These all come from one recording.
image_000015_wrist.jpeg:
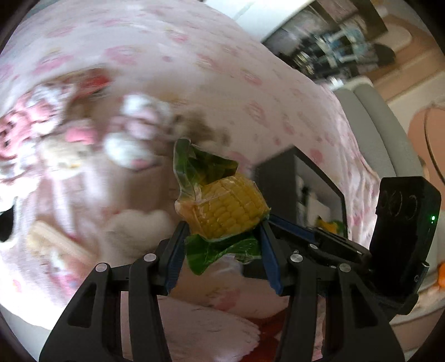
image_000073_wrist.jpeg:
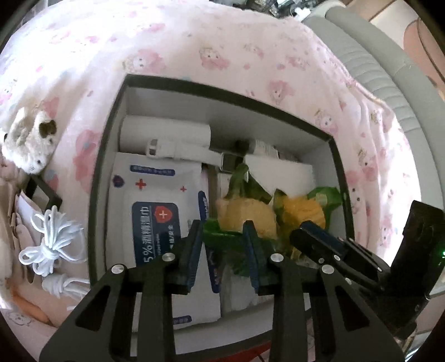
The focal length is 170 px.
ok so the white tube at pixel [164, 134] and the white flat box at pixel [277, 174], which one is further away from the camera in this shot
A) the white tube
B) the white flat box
B
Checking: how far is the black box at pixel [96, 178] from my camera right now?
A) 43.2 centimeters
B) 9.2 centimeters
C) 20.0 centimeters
B
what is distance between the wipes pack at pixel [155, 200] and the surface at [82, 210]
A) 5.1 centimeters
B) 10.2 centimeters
B
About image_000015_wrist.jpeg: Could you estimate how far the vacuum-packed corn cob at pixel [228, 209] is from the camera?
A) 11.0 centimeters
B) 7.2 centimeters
A
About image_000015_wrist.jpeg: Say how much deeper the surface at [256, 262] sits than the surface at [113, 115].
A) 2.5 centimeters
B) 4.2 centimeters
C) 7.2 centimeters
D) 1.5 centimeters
B
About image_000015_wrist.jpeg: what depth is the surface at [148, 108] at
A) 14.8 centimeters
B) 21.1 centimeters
B
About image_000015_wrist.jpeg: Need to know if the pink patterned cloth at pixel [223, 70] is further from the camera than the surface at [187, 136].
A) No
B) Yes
B
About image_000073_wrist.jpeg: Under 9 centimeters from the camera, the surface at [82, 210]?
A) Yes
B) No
B
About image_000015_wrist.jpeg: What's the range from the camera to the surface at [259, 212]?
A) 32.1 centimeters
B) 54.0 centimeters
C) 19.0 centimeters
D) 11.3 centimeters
D
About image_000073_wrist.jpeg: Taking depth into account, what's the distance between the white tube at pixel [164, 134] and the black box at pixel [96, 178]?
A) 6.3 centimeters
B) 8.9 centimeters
B
